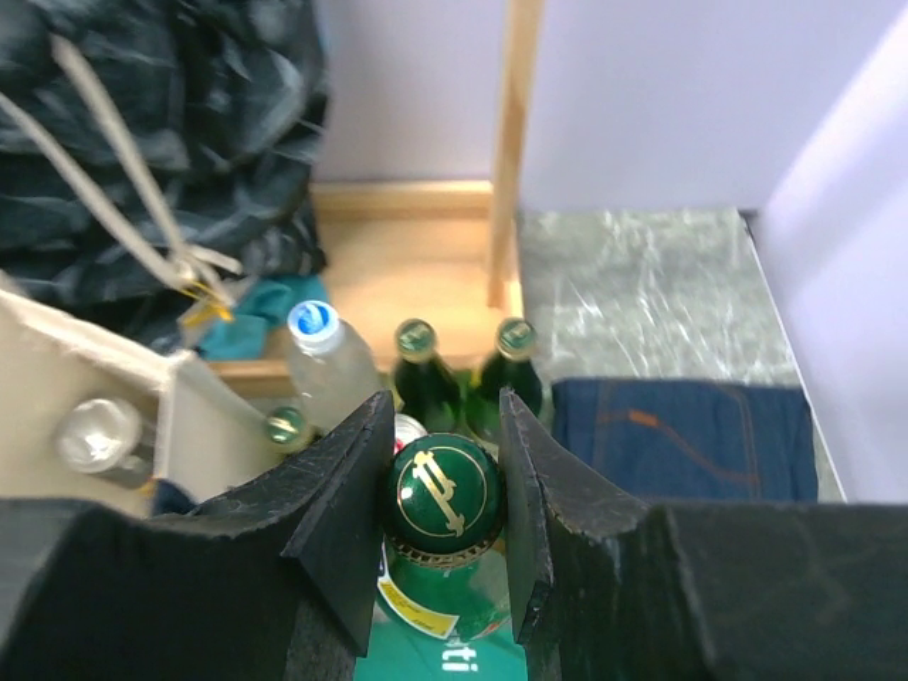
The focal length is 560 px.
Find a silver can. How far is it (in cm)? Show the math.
Pixel: (105, 440)
Endpoints: (96, 476), (121, 399)
Span in the image = √((121 − 96)² + (476 − 399)²) = 81 px
True span ≈ 5.4 cm
Depth = focal length × true span ÷ span in the image = 560 × 5.4 ÷ 81 = 37.3 cm
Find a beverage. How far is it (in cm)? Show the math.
Pixel: (329, 361)
Endpoints: (291, 375), (369, 349)
Span in the image = √((369 − 291)² + (375 − 349)²) = 82 px
True span ≈ 5.9 cm
Depth = focal length × true span ÷ span in the image = 560 × 5.9 ÷ 82 = 40.3 cm
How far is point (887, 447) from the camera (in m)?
0.506
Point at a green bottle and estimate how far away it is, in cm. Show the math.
Pixel: (427, 386)
Endpoints: (394, 386), (449, 370)
Span in the image = √((449 − 394)² + (386 − 370)²) = 57 px
True span ≈ 4.4 cm
Depth = focal length × true span ÷ span in the image = 560 × 4.4 ÷ 57 = 43.2 cm
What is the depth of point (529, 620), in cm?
8.6
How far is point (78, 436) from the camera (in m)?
0.384
